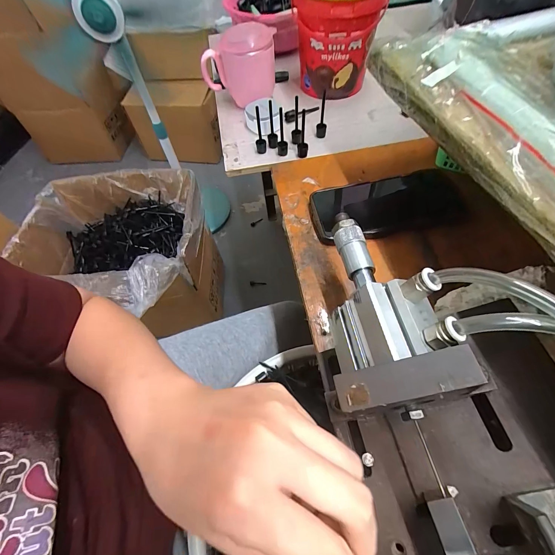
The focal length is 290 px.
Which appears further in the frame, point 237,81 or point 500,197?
point 237,81

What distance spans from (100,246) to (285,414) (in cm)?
88.4

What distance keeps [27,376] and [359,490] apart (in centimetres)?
24.6

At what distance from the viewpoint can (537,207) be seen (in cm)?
15.5

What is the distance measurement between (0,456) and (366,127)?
0.54 meters

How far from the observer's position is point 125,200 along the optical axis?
0.91m

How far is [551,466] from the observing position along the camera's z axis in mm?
162

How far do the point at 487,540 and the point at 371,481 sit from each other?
0.06 m

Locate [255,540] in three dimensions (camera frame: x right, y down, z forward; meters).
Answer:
(-0.008, 0.096, 0.104)

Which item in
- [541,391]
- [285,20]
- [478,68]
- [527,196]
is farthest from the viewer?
[285,20]

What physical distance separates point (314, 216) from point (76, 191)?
0.88 m

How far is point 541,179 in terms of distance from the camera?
0.16 metres

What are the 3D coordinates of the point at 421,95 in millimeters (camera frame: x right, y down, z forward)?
(115, -145, 229)

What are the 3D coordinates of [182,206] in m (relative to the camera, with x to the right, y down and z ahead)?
(-0.287, -0.215, 0.863)

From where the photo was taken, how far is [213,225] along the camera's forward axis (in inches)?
54.94

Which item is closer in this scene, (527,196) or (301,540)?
(301,540)

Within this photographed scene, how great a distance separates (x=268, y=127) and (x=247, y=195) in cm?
104.7

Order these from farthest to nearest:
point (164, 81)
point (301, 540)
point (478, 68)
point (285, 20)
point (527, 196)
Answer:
point (164, 81) → point (285, 20) → point (478, 68) → point (527, 196) → point (301, 540)

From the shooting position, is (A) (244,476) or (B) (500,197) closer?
(A) (244,476)

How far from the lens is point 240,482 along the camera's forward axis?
0.11 metres

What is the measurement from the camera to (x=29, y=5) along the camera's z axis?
112.1 cm

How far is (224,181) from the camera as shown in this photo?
1.46m

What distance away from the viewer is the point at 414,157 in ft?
1.24
